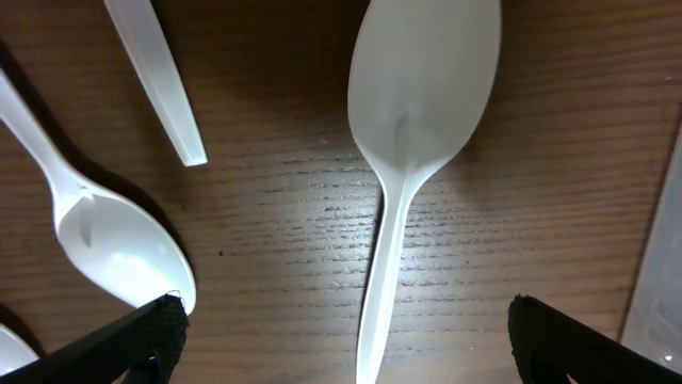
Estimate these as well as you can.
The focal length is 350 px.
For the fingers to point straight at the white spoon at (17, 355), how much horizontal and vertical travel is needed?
13.0 centimeters to the left and 4.7 centimeters down
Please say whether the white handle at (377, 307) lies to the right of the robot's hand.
yes
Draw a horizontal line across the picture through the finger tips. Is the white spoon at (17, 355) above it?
no
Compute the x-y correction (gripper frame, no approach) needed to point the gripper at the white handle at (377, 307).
1.4 centimeters to the right and 2.8 centimeters down
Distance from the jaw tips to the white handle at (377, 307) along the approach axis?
3.1 centimeters
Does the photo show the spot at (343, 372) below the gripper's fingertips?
yes
